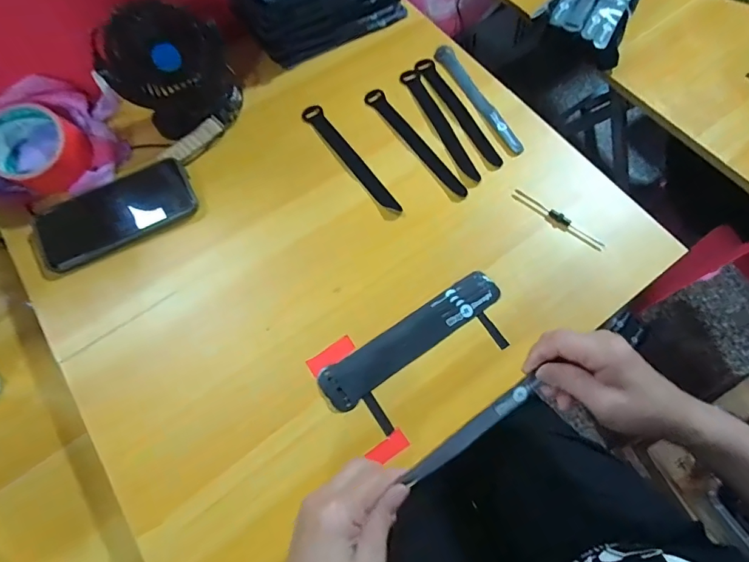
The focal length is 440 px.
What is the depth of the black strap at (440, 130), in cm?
54.6
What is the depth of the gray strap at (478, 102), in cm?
56.6
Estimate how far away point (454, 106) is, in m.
0.556
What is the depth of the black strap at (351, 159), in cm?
52.1
